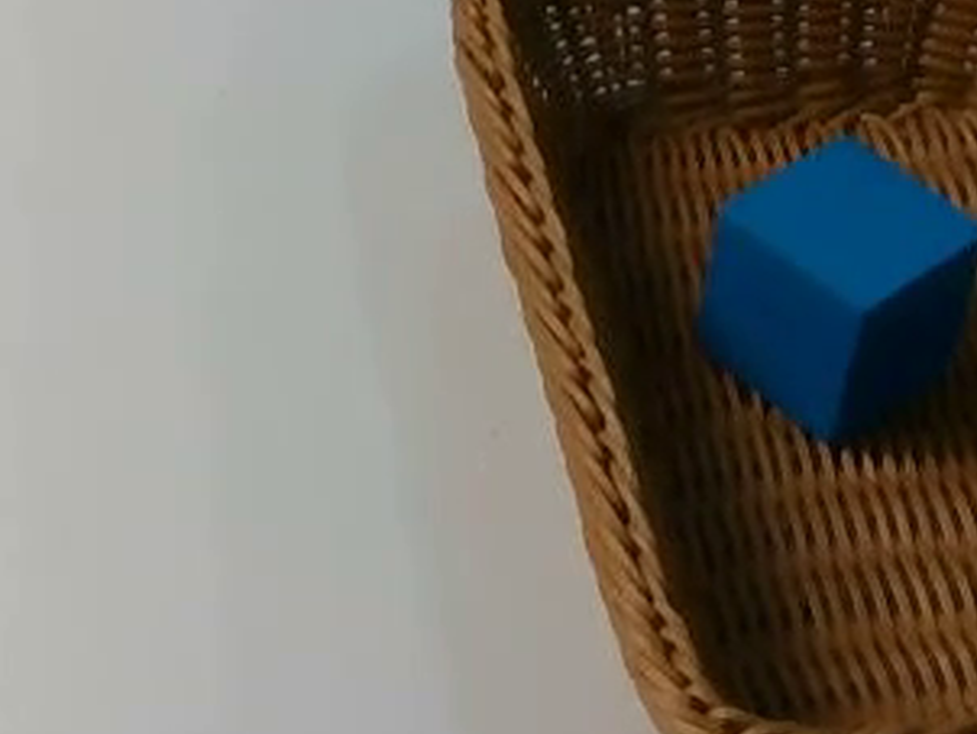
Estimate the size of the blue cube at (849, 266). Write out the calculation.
Actual size ~ 6.9 cm
Endpoints: (760, 394), (911, 179)
Apparent size = sqrt((911 - 760)**2 + (394 - 179)**2) = 263 px
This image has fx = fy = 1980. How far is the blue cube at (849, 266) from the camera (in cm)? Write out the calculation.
Depth = focal length * actual size / apparent size = 1980 * 6.9 / 263 = 51.9 cm
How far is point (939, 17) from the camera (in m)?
0.615
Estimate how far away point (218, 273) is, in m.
0.570
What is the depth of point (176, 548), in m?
0.501
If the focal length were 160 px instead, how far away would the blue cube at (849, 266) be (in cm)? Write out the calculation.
Depth = focal length * actual size / apparent size = 160 * 6.9 / 263 = 4.2 cm
